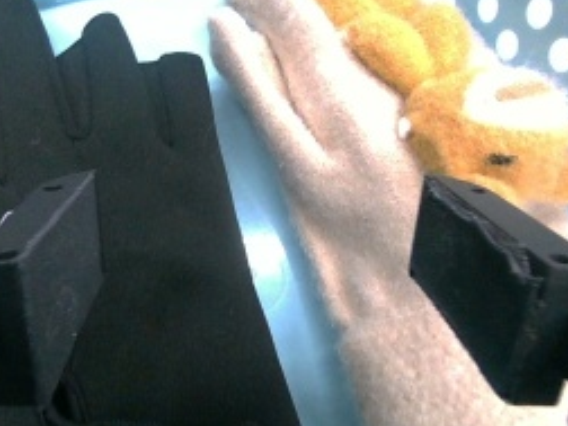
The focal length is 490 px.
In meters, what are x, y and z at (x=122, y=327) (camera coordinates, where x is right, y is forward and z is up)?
(-0.044, 0.129, -0.032)

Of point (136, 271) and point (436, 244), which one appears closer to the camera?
point (436, 244)

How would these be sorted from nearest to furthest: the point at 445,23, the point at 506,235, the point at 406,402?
the point at 506,235 → the point at 406,402 → the point at 445,23

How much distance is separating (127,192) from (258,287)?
54mm

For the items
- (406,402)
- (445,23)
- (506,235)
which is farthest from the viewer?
(445,23)

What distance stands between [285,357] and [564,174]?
0.093 metres

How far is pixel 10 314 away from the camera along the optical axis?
6.6cm

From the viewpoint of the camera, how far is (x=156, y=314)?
0.132 metres

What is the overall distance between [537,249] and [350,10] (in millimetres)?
105

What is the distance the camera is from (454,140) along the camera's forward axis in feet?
0.416

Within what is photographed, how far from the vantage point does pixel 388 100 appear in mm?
144

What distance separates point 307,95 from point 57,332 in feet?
0.342

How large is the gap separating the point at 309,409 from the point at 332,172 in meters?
0.074

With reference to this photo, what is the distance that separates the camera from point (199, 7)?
0.629ft

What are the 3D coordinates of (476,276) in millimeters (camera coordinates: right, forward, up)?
(32, 86, -11)

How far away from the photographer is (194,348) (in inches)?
5.19

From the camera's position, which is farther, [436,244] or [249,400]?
[249,400]

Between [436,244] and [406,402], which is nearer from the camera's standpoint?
[436,244]

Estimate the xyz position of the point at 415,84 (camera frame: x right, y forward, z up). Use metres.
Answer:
(0.036, 0.141, 0.036)

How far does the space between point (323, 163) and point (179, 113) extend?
0.156 ft

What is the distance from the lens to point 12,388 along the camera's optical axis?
0.068 m

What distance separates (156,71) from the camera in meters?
0.158

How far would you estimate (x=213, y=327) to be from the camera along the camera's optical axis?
0.442 feet
